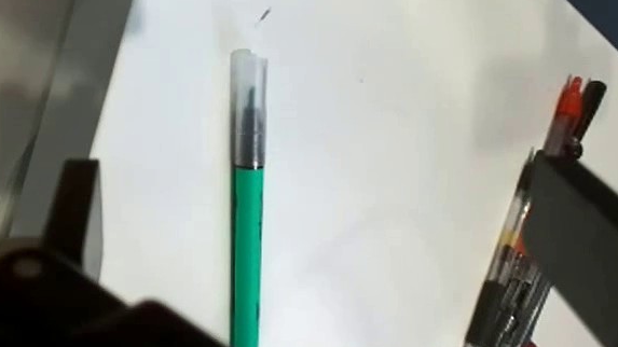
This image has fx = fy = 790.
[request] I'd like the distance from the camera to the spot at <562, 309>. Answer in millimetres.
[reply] 571
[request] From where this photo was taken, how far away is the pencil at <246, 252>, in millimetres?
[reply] 307
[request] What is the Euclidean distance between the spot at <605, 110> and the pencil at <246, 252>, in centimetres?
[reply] 38.5
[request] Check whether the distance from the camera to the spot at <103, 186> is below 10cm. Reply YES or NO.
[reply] NO
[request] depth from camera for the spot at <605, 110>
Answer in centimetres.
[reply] 60.6
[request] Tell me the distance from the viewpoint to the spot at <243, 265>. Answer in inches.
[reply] 12.2
